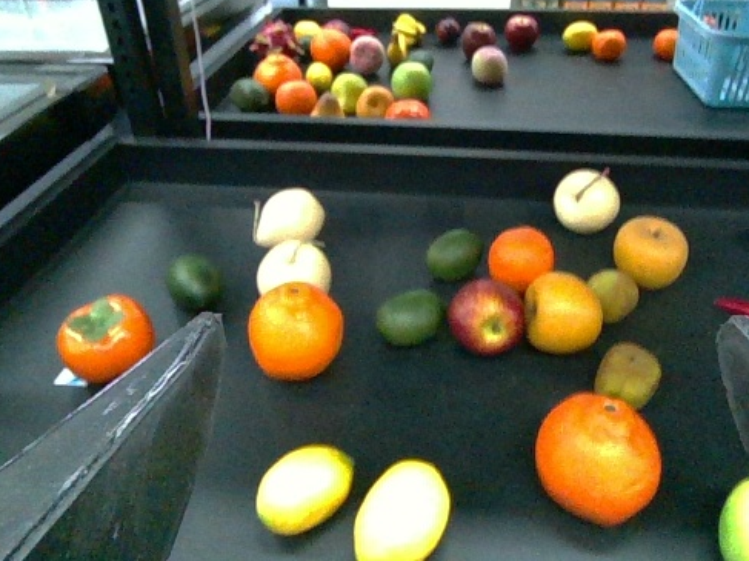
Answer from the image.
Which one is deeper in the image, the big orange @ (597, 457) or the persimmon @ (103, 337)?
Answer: The persimmon
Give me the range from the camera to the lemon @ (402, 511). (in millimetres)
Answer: 460 mm
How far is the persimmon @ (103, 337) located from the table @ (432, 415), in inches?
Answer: 13 in
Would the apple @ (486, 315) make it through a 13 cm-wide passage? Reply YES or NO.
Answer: YES
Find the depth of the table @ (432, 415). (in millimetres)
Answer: 594 mm
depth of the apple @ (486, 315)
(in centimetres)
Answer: 64 cm
